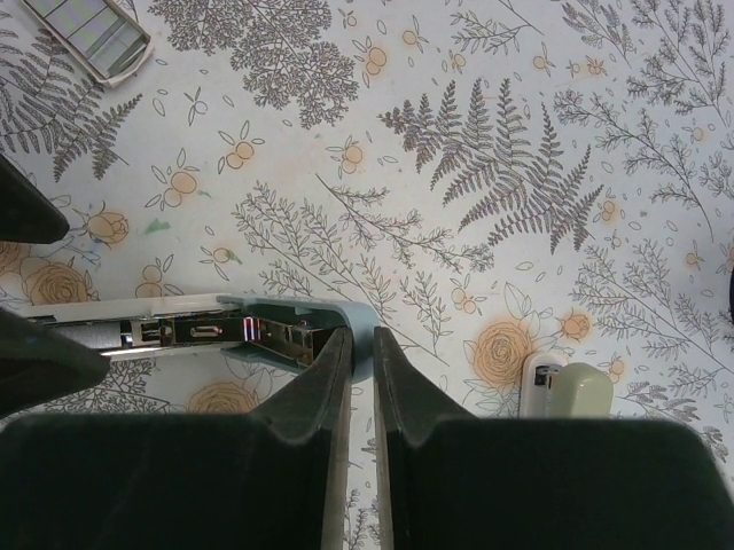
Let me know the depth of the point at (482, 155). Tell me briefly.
Estimated at 27.9 centimetres.
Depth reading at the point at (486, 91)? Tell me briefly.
The point at (486, 91) sits about 27.9 centimetres away.
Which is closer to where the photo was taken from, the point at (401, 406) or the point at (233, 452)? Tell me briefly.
Looks like the point at (233, 452).
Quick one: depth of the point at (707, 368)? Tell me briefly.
Close to 32.4 centimetres.
